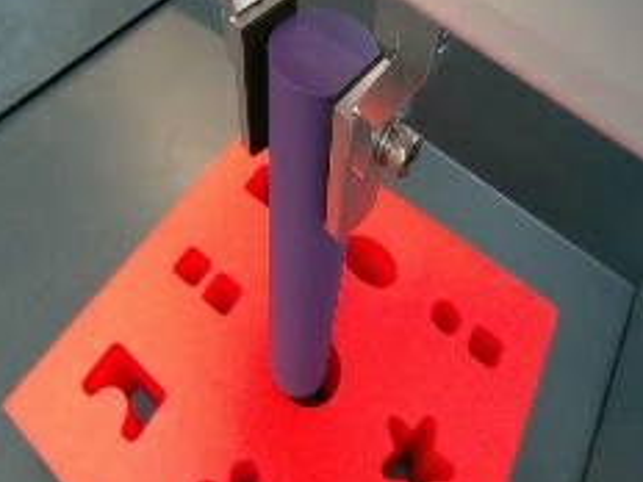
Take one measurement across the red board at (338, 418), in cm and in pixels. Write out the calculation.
Real size ≈ 24.7 cm
Edge pixels: (67, 332), (508, 473)
Size in pixels = √((508 − 67)² + (473 − 332)²) = 463 px
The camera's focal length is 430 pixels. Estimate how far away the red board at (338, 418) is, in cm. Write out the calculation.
Distance = focal length × real size / size in pixels = 430 × 24.7 / 463 = 22.9 cm
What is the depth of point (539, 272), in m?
0.338
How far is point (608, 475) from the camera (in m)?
0.258
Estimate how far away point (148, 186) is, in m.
0.364
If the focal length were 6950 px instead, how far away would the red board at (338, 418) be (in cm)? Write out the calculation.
Distance = focal length × real size / size in pixels = 6950 × 24.7 / 463 = 370.8 cm
